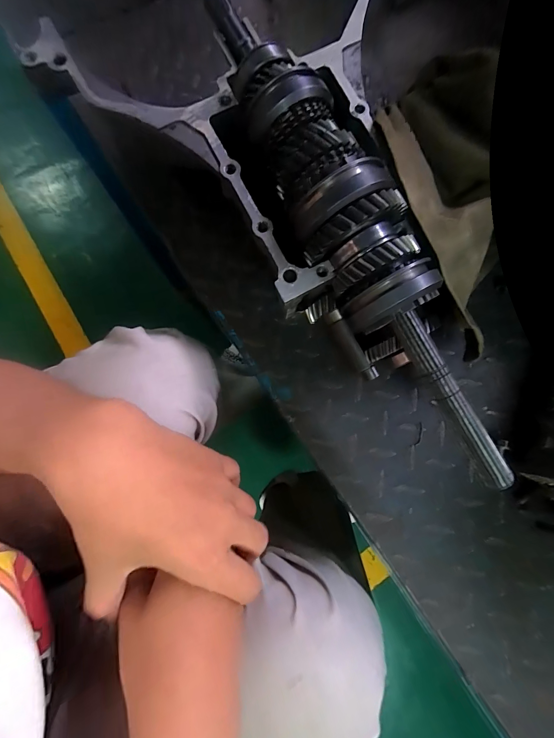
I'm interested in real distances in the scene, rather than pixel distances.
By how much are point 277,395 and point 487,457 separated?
176mm

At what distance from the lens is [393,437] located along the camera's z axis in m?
0.303

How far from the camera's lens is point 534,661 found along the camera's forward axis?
0.266m

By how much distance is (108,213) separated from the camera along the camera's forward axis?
1.182 metres

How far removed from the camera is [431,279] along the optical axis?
0.196 m

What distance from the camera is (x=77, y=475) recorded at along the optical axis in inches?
6.92

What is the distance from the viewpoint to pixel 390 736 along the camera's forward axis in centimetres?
80.5

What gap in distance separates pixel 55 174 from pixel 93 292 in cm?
49.8

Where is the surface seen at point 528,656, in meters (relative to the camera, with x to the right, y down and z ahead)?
(0.207, 0.234, 0.267)

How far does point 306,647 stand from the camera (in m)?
0.235

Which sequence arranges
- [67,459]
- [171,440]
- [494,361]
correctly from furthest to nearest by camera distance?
[494,361] > [171,440] > [67,459]

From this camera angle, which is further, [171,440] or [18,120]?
[18,120]

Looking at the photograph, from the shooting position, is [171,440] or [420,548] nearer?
[171,440]

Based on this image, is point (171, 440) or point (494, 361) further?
point (494, 361)

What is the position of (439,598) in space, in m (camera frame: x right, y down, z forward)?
(0.139, 0.193, 0.275)

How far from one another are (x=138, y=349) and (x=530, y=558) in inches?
15.45

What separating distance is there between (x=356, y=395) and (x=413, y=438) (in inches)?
2.62

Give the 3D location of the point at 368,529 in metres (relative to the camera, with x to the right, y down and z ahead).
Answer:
(0.082, 0.142, 0.288)

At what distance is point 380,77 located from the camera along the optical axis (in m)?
0.403

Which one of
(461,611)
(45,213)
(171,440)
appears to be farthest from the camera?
(45,213)

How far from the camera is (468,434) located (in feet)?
0.713

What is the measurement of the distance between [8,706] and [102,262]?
118.7cm

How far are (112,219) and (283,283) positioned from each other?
1256mm
